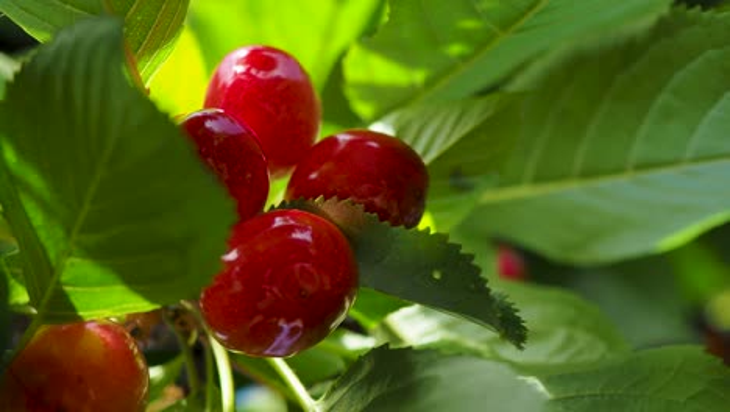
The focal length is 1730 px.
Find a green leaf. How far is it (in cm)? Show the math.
Location: (420, 269)
Opposite edges: (286, 203), (523, 328)
Apparent size = √((523 - 286)² + (328 - 203)²) = 268 px
Real size ≈ 3.7 cm
Distance = focal length × real size / apparent size = 1730 × 3.7 / 268 = 23.9 cm
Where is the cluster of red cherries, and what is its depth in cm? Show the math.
Location: (290, 245)
Opposite edges: (284, 52), (294, 351)
Apparent size = √((294 - 284)² + (351 - 52)²) = 299 px
Real size ≈ 4.3 cm
Distance = focal length × real size / apparent size = 1730 × 4.3 / 299 = 24.9 cm
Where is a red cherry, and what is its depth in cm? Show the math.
Location: (281, 284)
Opposite edges: (219, 339), (340, 233)
Apparent size = √((340 - 219)² + (339 - 233)²) = 161 px
Real size ≈ 2.2 cm
Distance = focal length × real size / apparent size = 1730 × 2.2 / 161 = 23.6 cm
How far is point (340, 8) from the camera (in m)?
0.34
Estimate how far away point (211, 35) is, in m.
0.34
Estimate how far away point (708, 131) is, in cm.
33.4
